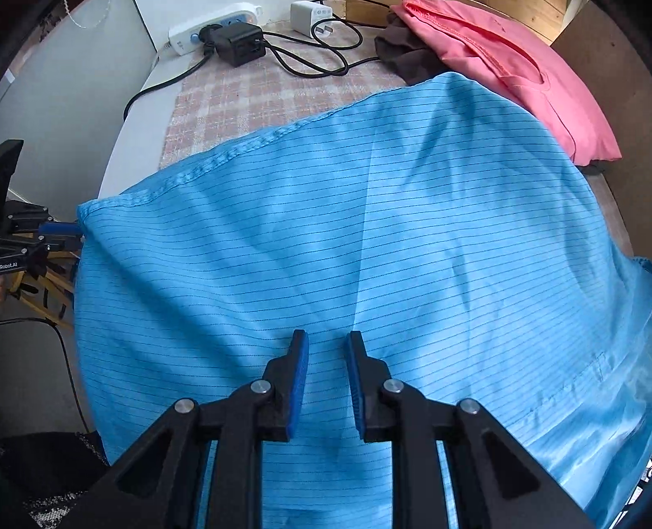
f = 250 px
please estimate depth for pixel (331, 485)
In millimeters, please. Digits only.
87
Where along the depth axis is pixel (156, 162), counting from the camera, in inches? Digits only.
6.3
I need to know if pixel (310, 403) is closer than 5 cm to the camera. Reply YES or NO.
NO
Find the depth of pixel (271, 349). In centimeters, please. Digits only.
11.4
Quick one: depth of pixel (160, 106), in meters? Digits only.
0.185
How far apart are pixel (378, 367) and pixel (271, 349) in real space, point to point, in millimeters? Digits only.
52
